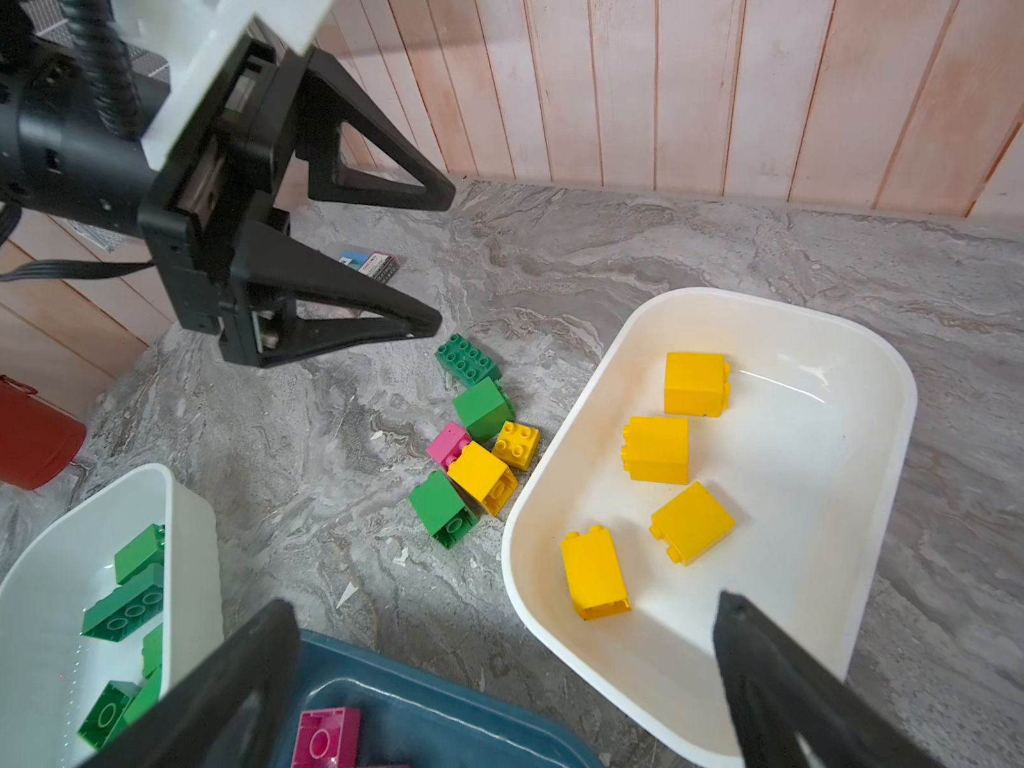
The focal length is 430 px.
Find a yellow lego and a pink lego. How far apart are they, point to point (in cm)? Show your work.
Yellow lego: pixel (589, 553), depth ≈ 26.5 cm
Pink lego: pixel (328, 731), depth ≈ 26.6 cm
Gap across the image ≈ 19.2 cm
Depth gap = 26.6 - 26.5 = 0.1 cm
Total distance = √(gap across the image² + depth gap²) = √(19.2² + 0.1²) = 19.2 cm
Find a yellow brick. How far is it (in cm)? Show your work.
Location: (695, 382)
Opposite edges: (696, 415), (698, 354)
Span in pixels = √((698 - 696)² + (415 - 354)²) = 61 px
Real span ≈ 4.3 cm
Distance = focal length × real span / span in pixels = 430 × 4.3 / 61 = 30.3 cm
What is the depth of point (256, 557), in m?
0.377
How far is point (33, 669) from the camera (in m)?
0.344
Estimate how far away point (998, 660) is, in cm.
21.3
